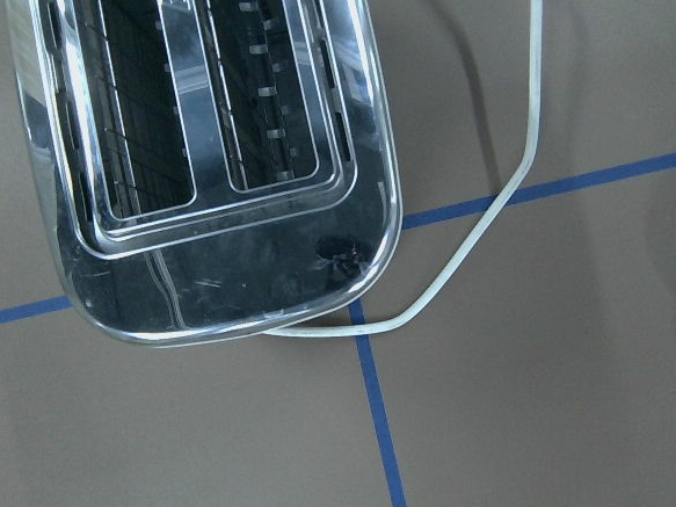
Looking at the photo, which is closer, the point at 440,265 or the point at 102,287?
the point at 102,287

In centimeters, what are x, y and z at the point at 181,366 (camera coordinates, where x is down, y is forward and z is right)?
(8.6, 41.2, -12.0)

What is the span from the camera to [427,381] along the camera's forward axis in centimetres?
39.5

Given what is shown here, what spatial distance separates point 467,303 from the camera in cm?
39.6

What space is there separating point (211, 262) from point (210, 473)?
24.6 cm

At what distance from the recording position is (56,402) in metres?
0.419

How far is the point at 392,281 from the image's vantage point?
0.401 meters

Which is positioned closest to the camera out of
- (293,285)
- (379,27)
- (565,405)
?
(293,285)

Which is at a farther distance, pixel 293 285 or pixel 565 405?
pixel 565 405

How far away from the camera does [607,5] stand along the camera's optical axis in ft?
1.311

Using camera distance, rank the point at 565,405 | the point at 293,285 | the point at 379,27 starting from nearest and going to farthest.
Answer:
1. the point at 293,285
2. the point at 565,405
3. the point at 379,27

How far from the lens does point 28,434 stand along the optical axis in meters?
0.419

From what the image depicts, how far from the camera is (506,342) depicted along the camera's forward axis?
15.43 inches

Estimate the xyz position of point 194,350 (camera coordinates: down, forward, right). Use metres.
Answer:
(0.074, 0.412, -0.110)

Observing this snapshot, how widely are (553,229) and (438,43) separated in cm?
16.4

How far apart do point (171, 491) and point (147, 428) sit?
5.0cm

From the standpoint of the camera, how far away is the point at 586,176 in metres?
0.394

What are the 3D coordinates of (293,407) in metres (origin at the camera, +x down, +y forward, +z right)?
(0.116, 0.402, -0.033)

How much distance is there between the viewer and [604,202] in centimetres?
39.2

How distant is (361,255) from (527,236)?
0.713ft

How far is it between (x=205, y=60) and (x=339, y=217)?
0.089m

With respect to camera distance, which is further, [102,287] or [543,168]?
[543,168]

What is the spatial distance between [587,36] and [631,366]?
9.61 inches
